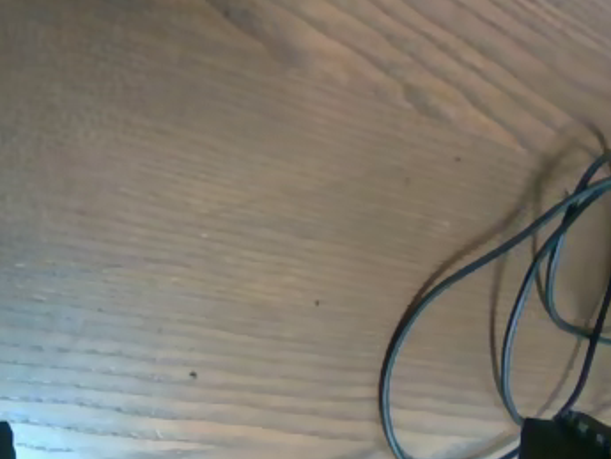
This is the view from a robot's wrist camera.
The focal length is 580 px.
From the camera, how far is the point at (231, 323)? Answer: Approx. 26.3 cm.
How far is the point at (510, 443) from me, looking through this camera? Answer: Approx. 38.2 cm.
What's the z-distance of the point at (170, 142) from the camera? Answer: Approx. 24.0 cm.
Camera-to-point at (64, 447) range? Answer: Approx. 22.7 cm.
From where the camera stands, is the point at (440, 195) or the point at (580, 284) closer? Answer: The point at (440, 195).
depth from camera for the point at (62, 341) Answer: Approx. 22.3 cm.
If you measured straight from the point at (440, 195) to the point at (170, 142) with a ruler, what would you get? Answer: Approx. 15.8 cm.
